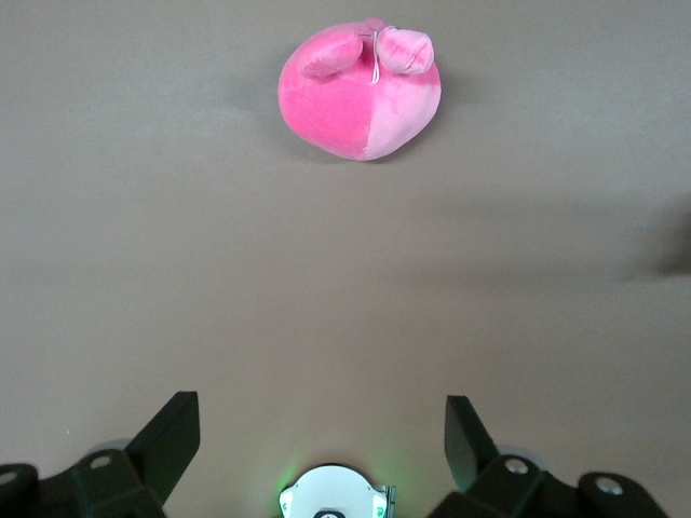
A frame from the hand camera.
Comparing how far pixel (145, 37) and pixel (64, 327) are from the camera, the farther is pixel (64, 327).
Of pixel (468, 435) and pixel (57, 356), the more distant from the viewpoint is pixel (57, 356).
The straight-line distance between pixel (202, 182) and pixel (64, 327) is 13.0 inches.
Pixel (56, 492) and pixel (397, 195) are 20.2 inches apart.
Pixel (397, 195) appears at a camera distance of 22.6 inches.
